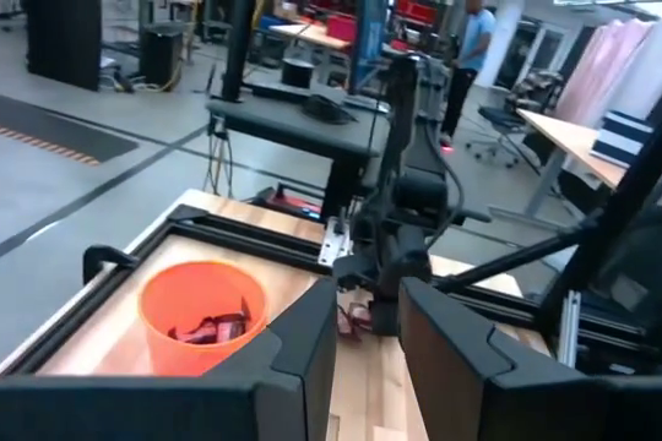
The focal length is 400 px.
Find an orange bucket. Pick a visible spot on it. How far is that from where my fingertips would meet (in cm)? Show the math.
Where the fingertips would meet: at (370, 293), depth ~ 11.0 cm
Orange bucket: at (197, 289), depth ~ 52.8 cm
Forward = object depth - fingertip depth = 52.8 - 11.0 = 41.8 cm
Right of the fingertips ~ -19.0 cm
Down from the fingertips ~ 6.8 cm
Total distance = sqrt(forward**2 + right**2 + down**2) = sqrt(41.8**2 + (-19.0)**2 + 6.8**2) = 46.4 cm
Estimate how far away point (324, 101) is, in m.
1.140
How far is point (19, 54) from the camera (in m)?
4.113
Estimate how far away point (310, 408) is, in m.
0.065
